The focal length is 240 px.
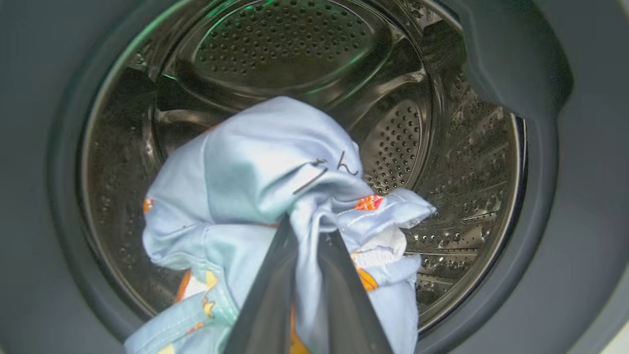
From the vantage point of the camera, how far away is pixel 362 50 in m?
0.357

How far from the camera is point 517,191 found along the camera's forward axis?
18.0 cm

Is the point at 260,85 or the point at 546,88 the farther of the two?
the point at 260,85

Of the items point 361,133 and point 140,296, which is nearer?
point 140,296

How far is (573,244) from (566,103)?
0.086 m

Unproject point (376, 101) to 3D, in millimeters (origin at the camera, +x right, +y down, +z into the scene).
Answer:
(107, -117, 402)

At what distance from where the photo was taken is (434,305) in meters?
0.238

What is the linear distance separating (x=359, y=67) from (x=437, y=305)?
32.5cm

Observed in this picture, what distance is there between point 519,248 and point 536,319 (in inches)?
1.98

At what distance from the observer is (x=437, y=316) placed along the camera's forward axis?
0.746 feet

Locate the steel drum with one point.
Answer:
(305, 53)

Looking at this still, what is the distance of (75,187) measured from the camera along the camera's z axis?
135 mm

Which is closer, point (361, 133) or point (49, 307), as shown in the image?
point (49, 307)

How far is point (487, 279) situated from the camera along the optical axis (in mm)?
206

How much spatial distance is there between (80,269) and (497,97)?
0.871ft

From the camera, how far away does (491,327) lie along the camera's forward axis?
182 mm

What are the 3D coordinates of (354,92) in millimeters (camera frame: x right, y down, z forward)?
(68, -127, 388)

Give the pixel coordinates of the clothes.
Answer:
[256,177]

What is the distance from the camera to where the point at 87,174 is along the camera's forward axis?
5.57 inches
